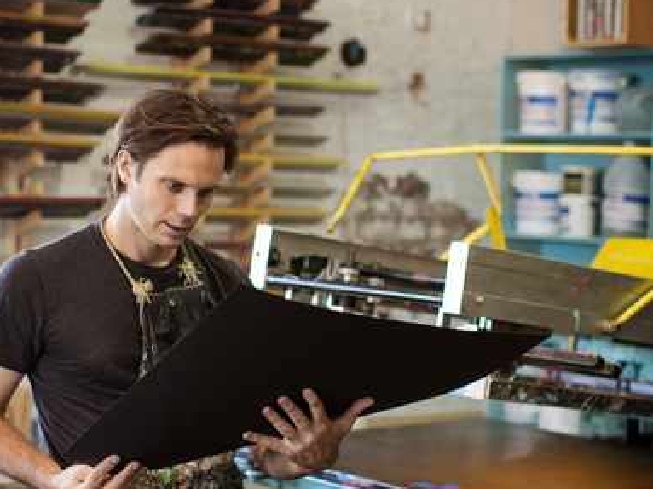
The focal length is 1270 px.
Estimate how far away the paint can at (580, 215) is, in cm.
502.3
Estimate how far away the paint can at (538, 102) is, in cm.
509.8
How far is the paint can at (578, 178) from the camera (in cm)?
506.2
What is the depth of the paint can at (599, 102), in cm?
500.0
